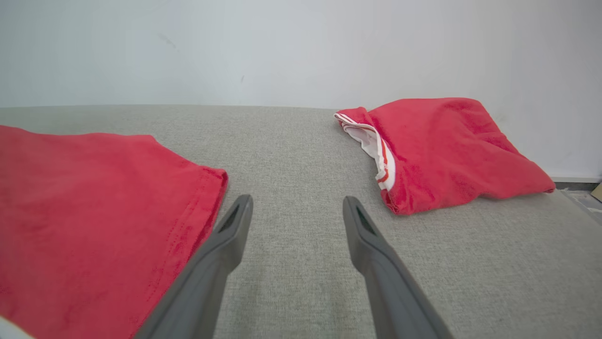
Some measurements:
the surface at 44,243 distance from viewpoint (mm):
133
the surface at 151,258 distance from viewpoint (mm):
142
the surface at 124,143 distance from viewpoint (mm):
194
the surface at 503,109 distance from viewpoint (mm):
610
